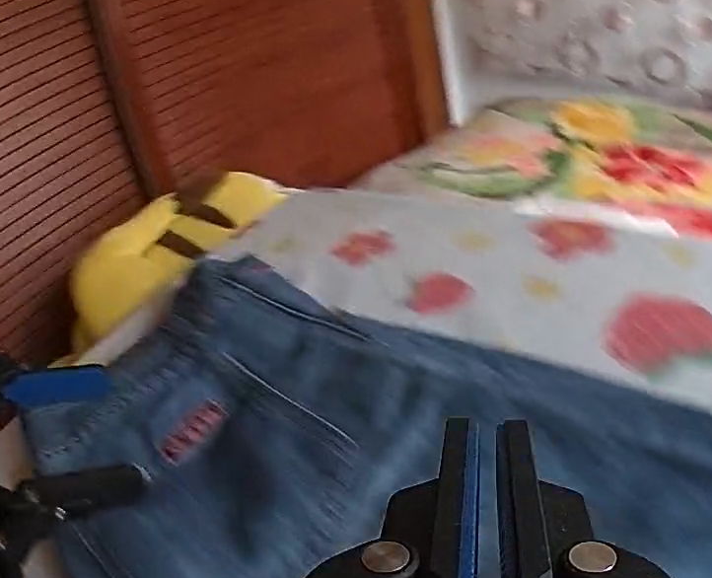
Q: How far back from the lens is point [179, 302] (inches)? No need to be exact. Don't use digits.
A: nineteen inches
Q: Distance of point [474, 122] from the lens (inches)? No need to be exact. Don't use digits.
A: fifty-seven inches
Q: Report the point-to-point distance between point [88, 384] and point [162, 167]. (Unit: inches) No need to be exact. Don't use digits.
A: thirty inches
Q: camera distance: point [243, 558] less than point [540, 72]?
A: yes
